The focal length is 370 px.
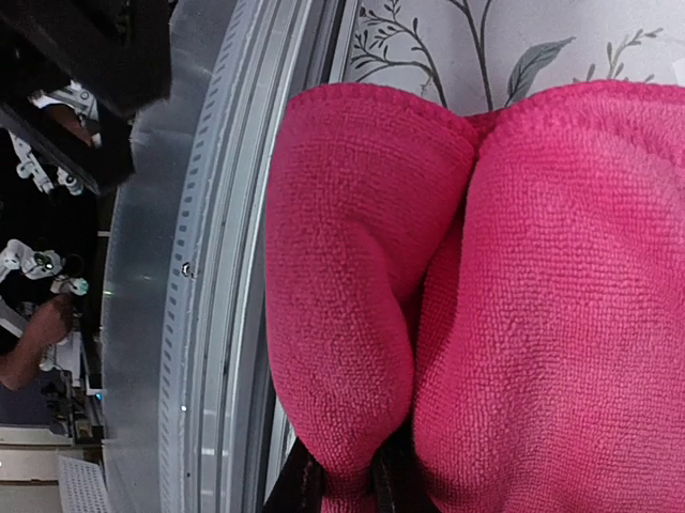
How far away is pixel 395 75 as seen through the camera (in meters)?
0.127

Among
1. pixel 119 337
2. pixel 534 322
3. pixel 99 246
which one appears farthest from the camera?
pixel 99 246

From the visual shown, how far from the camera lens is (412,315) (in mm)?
83

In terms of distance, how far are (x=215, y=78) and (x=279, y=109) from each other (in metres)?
0.130

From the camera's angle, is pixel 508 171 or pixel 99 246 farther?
pixel 99 246

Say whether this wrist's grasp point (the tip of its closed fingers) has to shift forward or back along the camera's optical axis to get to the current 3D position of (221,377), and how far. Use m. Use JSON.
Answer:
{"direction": "forward", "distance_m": 0.100}

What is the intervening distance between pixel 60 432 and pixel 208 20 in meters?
3.360

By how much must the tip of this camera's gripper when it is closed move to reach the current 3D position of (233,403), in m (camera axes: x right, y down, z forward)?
(-0.061, 0.029, 0.087)

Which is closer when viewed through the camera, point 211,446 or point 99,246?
point 211,446

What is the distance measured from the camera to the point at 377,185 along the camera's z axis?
71 mm

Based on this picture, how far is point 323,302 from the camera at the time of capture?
0.228 ft

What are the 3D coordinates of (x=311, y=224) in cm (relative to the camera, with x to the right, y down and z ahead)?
(-0.6, -0.6, 7.0)

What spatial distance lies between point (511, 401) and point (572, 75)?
0.086 m

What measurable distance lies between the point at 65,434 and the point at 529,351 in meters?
3.485

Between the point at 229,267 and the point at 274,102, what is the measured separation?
0.316 ft

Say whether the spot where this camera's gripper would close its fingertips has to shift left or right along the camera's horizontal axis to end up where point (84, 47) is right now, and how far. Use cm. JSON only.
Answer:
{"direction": "left", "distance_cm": 5.6}

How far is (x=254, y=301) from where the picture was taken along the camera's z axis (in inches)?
7.23

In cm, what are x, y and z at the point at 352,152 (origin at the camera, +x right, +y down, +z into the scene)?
(0.2, -2.0, 6.9)

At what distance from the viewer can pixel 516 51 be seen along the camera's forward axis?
0.092 metres

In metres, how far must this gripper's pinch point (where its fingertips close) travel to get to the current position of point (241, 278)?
0.115

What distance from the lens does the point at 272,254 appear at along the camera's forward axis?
0.075 metres

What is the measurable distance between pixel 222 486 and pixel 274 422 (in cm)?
6.2

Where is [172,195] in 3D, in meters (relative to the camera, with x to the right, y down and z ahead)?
(-0.150, -0.051, 0.293)

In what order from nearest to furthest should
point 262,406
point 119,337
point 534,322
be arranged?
point 534,322
point 262,406
point 119,337

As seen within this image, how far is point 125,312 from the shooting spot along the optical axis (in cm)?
38.8

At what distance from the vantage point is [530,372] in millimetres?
62
